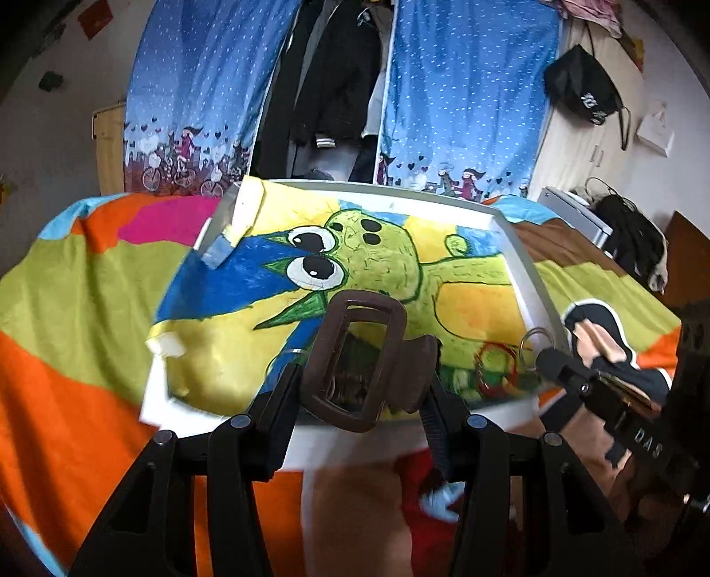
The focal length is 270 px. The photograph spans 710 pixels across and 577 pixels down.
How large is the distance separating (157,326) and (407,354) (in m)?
0.163

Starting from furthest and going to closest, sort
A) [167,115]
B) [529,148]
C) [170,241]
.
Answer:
[529,148]
[167,115]
[170,241]

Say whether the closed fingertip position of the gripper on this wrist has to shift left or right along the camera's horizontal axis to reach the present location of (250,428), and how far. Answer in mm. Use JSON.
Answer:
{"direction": "left", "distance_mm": 32}

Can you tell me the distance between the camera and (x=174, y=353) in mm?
150

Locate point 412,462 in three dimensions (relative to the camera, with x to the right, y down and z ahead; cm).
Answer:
(4.6, 13.7, 19.6)

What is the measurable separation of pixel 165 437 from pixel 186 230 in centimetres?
32.4

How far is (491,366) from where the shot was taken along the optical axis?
0.224m

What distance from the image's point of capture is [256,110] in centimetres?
69.2

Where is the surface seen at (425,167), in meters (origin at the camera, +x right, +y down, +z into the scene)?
(0.252, -0.481, 0.887)

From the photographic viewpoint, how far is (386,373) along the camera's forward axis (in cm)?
10.5

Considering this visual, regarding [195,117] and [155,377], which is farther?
[195,117]

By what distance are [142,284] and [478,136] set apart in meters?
1.045

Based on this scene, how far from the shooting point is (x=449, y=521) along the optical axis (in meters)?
0.162

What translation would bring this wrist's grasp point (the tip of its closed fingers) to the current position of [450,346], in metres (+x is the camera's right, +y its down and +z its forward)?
(0.084, 0.008, 0.102)

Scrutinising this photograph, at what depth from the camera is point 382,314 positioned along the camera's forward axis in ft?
0.393

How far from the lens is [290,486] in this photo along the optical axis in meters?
0.160

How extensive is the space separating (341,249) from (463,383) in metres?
0.176

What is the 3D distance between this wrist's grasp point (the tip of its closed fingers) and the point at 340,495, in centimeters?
11.6

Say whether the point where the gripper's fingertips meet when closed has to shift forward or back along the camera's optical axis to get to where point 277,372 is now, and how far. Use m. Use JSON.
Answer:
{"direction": "forward", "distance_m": 0.066}

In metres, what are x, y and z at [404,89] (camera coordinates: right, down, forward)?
(0.155, -0.680, 0.681)

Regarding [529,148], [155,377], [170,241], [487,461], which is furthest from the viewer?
[529,148]

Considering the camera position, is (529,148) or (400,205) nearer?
(400,205)

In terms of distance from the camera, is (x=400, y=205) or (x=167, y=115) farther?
(x=167, y=115)

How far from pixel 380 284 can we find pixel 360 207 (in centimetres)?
11.2

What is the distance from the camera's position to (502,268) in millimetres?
306

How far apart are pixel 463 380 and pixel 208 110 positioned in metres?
1.031

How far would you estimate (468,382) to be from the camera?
21.3 cm
